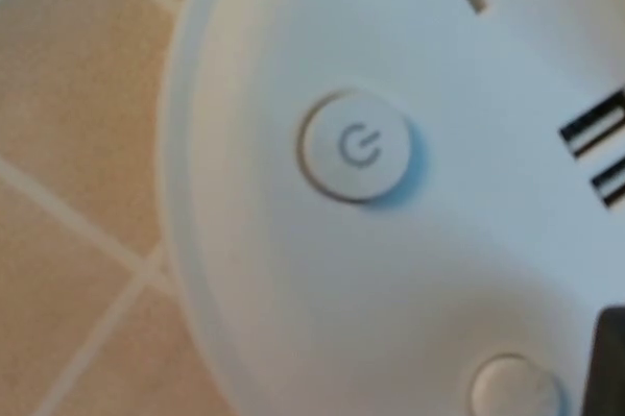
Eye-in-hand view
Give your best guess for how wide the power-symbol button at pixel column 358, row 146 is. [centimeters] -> 1.5
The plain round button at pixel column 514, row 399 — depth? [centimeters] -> 13.1
